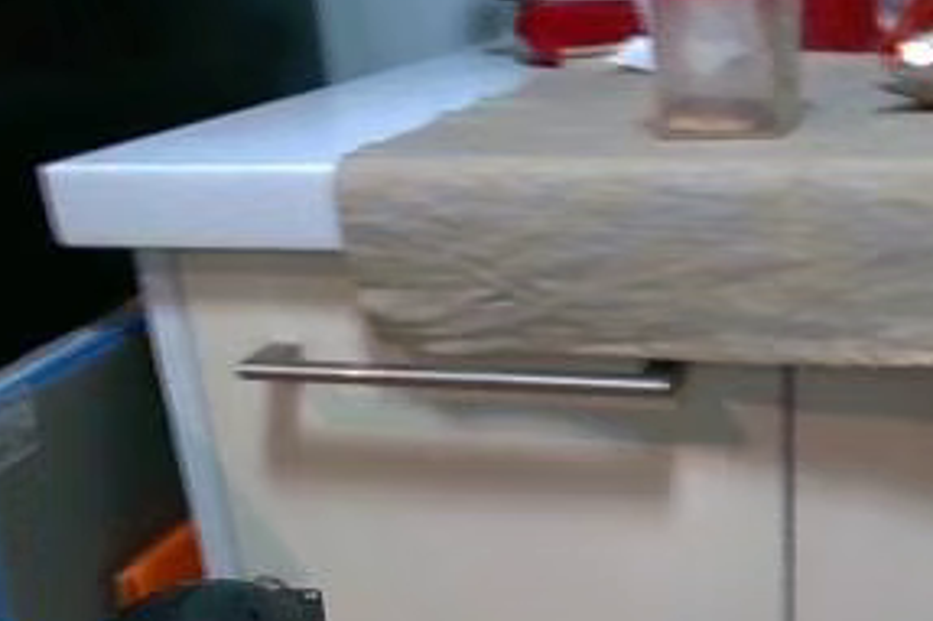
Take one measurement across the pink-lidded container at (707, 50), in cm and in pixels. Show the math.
True size ~ 5.9 cm
Edges: (653, 52), (796, 47)
Apparent size = sqrt((796 - 653)**2 + (52 - 47)**2) = 143 px
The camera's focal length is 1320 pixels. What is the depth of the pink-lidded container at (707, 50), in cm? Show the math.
Distance from the camera = focal length * true size / apparent size = 1320 * 5.9 / 143 = 54.5 cm
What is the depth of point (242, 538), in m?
0.655
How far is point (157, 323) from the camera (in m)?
0.614
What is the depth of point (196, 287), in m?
0.599
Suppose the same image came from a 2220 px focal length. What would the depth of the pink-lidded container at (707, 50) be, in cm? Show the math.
Distance from the camera = focal length * true size / apparent size = 2220 * 5.9 / 143 = 91.6 cm
